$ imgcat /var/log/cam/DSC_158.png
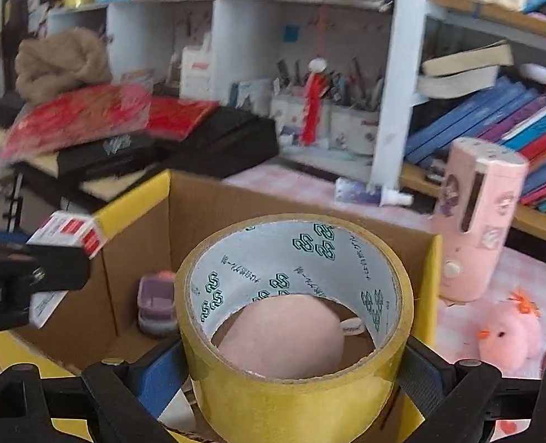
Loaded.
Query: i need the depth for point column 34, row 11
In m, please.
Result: 1.598 meters.
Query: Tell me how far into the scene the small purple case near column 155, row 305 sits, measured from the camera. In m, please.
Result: 0.320 meters.
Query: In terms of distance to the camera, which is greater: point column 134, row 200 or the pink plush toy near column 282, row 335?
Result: Point column 134, row 200.
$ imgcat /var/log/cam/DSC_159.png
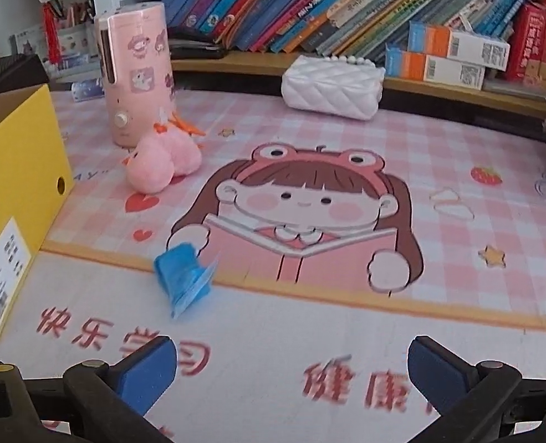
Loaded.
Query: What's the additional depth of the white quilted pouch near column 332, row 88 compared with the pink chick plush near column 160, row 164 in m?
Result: 0.108 meters.
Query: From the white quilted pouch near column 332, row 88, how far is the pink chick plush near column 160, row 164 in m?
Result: 0.233 meters.
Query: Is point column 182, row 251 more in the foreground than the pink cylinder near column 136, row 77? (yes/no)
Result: Yes.
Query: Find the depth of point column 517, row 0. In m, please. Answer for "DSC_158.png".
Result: 0.421 meters.
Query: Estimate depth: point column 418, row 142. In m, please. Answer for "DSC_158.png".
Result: 0.639 meters.
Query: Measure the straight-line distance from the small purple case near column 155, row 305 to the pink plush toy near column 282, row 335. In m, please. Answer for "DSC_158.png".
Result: 0.118 meters.
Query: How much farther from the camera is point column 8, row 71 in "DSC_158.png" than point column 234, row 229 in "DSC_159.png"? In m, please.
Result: 1.599 meters.
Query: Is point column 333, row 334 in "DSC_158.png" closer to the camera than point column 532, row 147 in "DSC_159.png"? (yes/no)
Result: Yes.
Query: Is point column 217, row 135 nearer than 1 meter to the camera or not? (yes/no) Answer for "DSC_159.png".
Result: Yes.
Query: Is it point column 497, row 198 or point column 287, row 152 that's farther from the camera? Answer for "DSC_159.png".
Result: Point column 287, row 152.
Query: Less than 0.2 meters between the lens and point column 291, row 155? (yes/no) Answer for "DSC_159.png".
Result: No.
